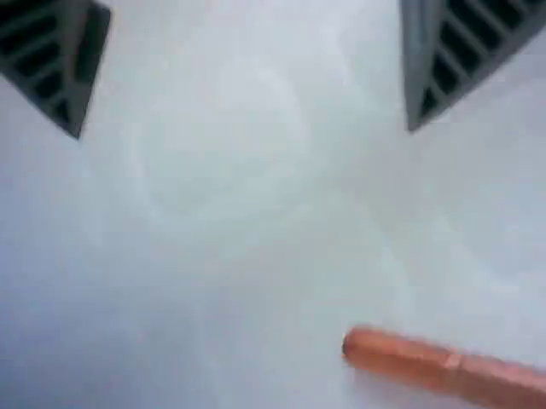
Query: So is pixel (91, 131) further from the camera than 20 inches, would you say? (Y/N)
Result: N
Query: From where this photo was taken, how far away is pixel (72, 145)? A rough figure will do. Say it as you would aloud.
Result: seven inches
